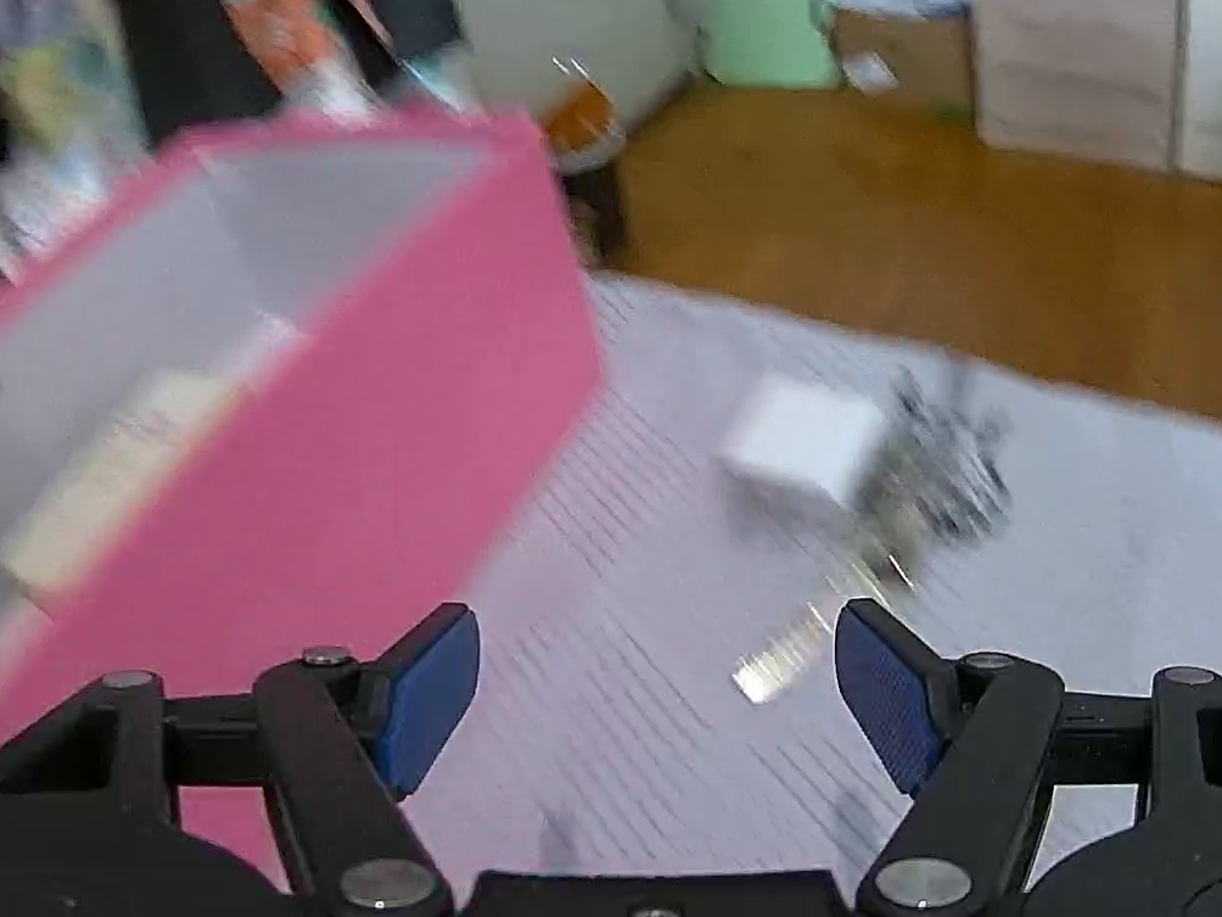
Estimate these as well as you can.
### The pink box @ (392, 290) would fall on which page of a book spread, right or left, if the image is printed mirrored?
Right

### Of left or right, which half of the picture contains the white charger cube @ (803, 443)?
Right

